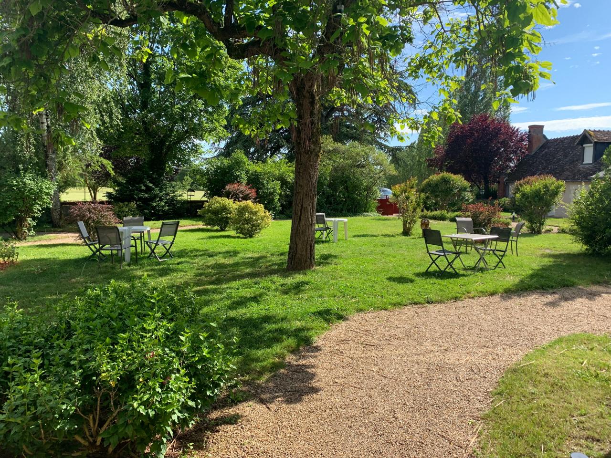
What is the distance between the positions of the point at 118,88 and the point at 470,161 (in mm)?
27096

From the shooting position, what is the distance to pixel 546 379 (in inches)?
137

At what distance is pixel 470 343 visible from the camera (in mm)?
4480

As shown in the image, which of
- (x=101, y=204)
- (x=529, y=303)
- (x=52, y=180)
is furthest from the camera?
(x=52, y=180)

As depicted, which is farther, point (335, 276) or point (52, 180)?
point (52, 180)

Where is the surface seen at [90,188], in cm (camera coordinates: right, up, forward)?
(-1733, 330, 3005)

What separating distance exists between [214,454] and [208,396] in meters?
0.40

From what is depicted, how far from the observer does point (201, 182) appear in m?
21.0

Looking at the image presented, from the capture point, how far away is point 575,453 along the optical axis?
92.4 inches

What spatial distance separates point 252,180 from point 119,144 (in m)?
9.15

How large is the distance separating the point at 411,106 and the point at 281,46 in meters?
3.85

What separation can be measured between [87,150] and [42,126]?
7.14 ft

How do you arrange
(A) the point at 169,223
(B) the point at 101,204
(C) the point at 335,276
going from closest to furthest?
(C) the point at 335,276, (A) the point at 169,223, (B) the point at 101,204

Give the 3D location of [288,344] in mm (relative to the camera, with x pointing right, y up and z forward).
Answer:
(-205, -1361, 4375)

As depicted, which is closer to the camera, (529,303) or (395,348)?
(395,348)

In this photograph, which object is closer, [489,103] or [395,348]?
[395,348]

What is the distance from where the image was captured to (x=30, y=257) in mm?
9555

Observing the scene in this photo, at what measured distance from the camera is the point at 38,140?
15.3 m

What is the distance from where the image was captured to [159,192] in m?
22.6

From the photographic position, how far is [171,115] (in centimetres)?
2273

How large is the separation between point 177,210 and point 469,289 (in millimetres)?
20132

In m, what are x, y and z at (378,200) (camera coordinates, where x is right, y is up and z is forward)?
(5.96, 2.35, 30.25)

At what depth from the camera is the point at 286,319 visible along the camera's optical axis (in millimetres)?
5207
